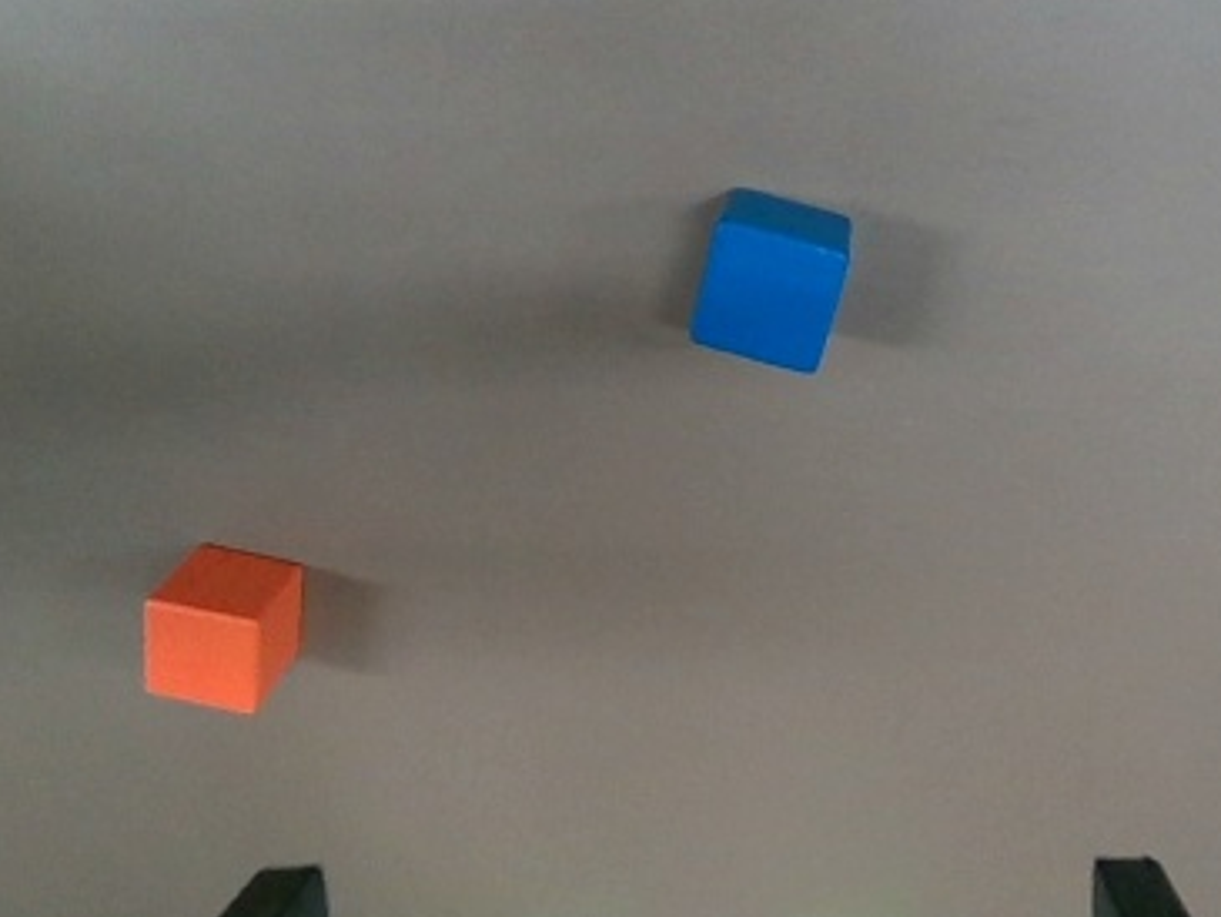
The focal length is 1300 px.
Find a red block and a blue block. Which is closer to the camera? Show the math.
Red block: pixel (229, 614), depth: about 54.8 cm
Blue block: pixel (777, 256), depth: about 46.9 cm
Compare the depths: 46.9 < 54.8
Closer: blue block
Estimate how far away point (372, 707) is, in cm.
62.0
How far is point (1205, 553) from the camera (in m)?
0.558
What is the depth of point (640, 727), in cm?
61.5
